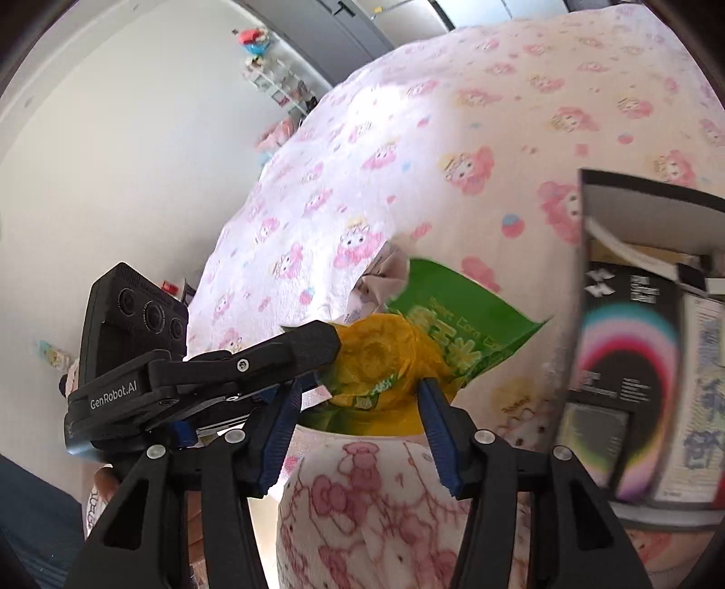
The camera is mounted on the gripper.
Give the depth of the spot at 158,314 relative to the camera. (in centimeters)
Roughly 14.7 centimeters from the viewpoint.
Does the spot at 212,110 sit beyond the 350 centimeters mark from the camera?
no
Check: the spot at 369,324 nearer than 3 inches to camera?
no
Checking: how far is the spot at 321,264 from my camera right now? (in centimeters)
Depth: 43.4 centimeters.
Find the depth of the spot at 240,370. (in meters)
0.095 meters.
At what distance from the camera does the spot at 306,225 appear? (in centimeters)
Around 52.0 centimeters.
